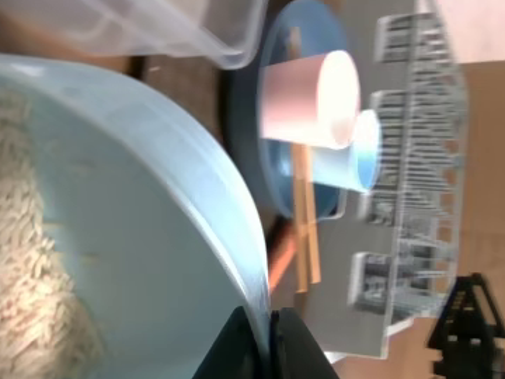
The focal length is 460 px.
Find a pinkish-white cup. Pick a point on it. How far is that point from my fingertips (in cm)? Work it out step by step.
Where the fingertips would meet: pixel (255, 329), depth: about 9.5 cm
Pinkish-white cup: pixel (310, 84), depth: about 33.3 cm
Ahead = object depth - fingertip depth = 33.3 - 9.5 = 23.8 cm
Right of the fingertips: about 3.8 cm
Down from the fingertips: about -9.4 cm
Total distance = sqrt(ahead^2 + right^2 + down^2) = sqrt(23.8^2 + 3.8^2 + (-9.4)^2) = 25.9 cm
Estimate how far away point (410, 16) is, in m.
0.55
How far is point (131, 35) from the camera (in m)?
0.22
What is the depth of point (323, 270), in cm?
52.6
